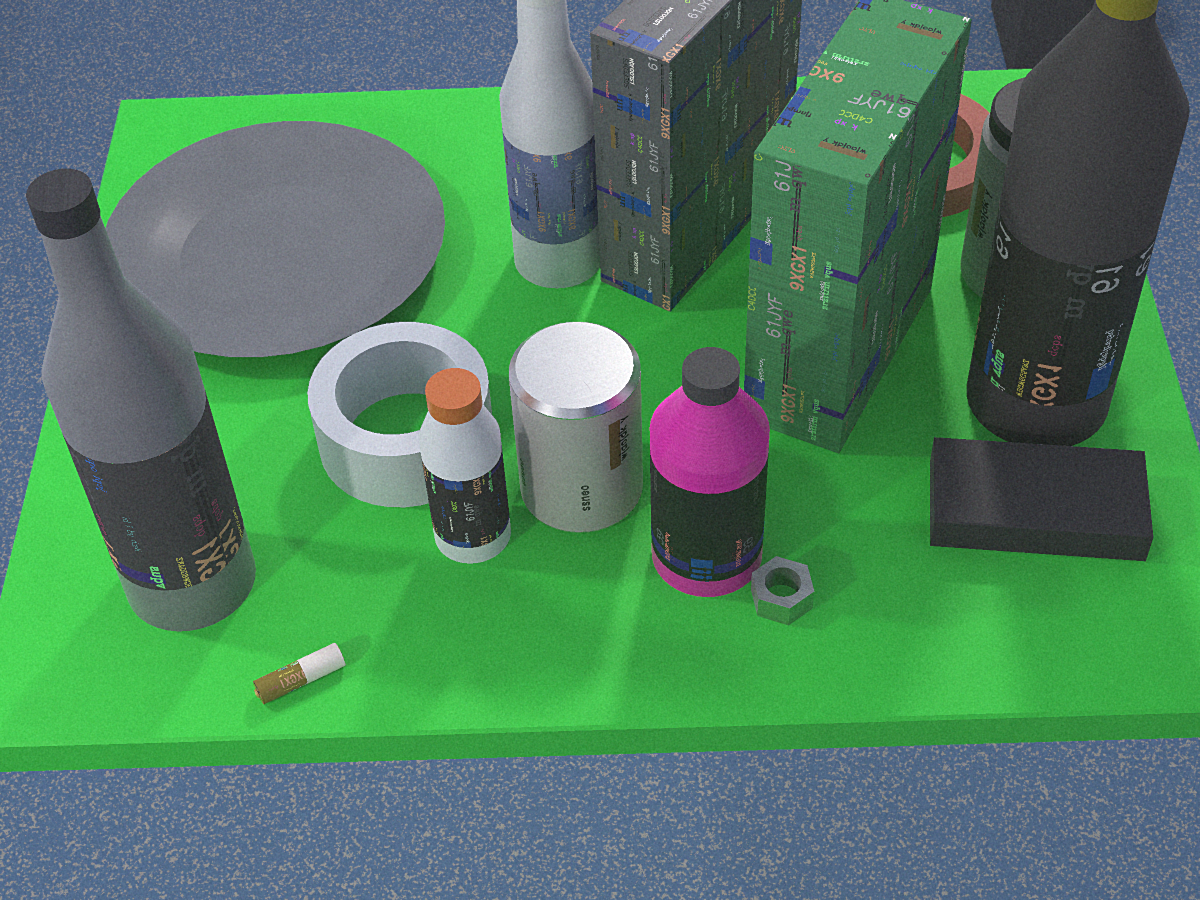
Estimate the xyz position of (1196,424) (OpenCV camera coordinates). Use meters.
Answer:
(0.729, -0.031, 2.234)

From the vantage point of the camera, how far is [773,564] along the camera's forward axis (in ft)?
3.42

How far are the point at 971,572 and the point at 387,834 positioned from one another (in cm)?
101.2

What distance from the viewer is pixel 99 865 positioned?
189.4cm

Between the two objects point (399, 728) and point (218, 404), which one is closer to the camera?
point (399, 728)

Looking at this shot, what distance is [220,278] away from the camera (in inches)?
48.30

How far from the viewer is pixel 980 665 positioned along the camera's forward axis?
1014 millimetres

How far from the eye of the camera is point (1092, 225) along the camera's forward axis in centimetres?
97.3

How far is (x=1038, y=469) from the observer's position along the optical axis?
3.518 feet

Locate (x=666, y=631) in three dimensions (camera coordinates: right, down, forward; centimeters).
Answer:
(3.8, 10.3, 103.6)

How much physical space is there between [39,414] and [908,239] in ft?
4.96

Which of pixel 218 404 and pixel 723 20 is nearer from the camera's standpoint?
pixel 723 20

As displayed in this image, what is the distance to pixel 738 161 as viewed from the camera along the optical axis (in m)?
1.19

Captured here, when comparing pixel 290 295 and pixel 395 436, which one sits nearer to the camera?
pixel 395 436

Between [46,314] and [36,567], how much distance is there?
1421mm

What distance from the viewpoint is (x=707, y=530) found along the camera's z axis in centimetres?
100.2

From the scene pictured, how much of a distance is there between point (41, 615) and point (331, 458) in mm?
189
